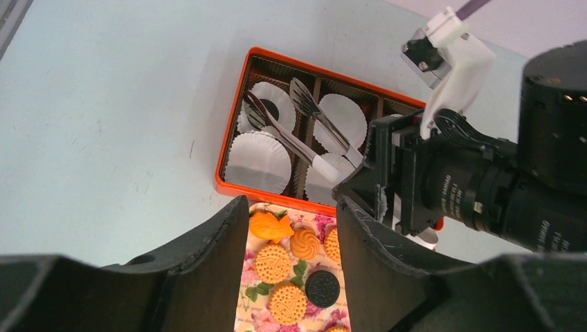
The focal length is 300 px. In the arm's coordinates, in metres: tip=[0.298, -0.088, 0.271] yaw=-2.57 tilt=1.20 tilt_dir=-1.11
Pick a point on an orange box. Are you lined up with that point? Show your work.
Orange box: at (268, 67)
Spot straight below the gripper: (236, 238)
Error right in the image ≈ 0.027 m
Error up in the image ≈ 0.240 m
Image right, in the arm's axes = (cos(yaw), sin(yaw)) = (cos(-2.57), sin(-2.57)) = (-0.841, -0.541)
Image up, in the arm's axes = (-sin(yaw), cos(yaw)) = (0.541, -0.841)
Move = error right × image right + error up × image up = 0.027 × (-0.841, -0.541) + 0.240 × (0.541, -0.841) = (0.107, -0.216) m
New position = tip + move = (0.298, -0.088) + (0.107, -0.216) = (0.405, -0.304) m
Distance to move = √(0.107² + (-0.216)²) = 0.241 m
Lined up (within 0.02 m)? 0.241 ≥ 0.02, so no
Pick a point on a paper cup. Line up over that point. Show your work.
Paper cup: at (257, 169)
Spot straight below the gripper: (236, 238)
Error right in the image ≈ 0.023 m
Error up in the image ≈ 0.092 m
Image right, in the arm's axes = (cos(yaw), sin(yaw)) = (cos(-2.57), sin(-2.57)) = (-0.841, -0.541)
Image up, in the arm's axes = (-sin(yaw), cos(yaw)) = (0.541, -0.841)
Move = error right × image right + error up × image up = 0.023 × (-0.841, -0.541) + 0.092 × (0.541, -0.841) = (0.030, -0.090) m
New position = tip + move = (0.298, -0.088) + (0.030, -0.090) = (0.328, -0.178) m
Distance to move = √(0.030² + (-0.090)²) = 0.095 m
Lined up already (within 0.02 m)? 0.095 ≥ 0.02, so no
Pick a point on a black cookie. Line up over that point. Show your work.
Black cookie: at (322, 286)
Spot straight below the gripper: (236, 238)
Error right in the image ≈ 0.112 m
Error up in the image ≈ -0.060 m
Image right, in the arm's axes = (cos(yaw), sin(yaw)) = (cos(-2.57), sin(-2.57)) = (-0.841, -0.541)
Image up, in the arm's axes = (-sin(yaw), cos(yaw)) = (0.541, -0.841)
Move = error right × image right + error up × image up = 0.112 × (-0.841, -0.541) + (-0.060) × (0.541, -0.841) = (-0.127, -0.010) m
New position = tip + move = (0.298, -0.088) + (-0.127, -0.010) = (0.171, -0.098) m
Distance to move = √((-0.127)² + (-0.010)²) = 0.127 m
Lined up already (within 0.02 m)? 0.127 ≥ 0.02, so no
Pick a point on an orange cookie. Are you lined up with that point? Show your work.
Orange cookie: at (288, 302)
Spot straight below the gripper: (236, 238)
Error right in the image ≈ 0.067 m
Error up in the image ≈ -0.079 m
Image right, in the arm's axes = (cos(yaw), sin(yaw)) = (cos(-2.57), sin(-2.57)) = (-0.841, -0.541)
Image up, in the arm's axes = (-sin(yaw), cos(yaw)) = (0.541, -0.841)
Move = error right × image right + error up × image up = 0.067 × (-0.841, -0.541) + (-0.079) × (0.541, -0.841) = (-0.099, 0.030) m
New position = tip + move = (0.298, -0.088) + (-0.099, 0.030) = (0.199, -0.058) m
Distance to move = √((-0.099)² + 0.030²) = 0.103 m
Lined up (within 0.02 m)? 0.103 ≥ 0.02, so no
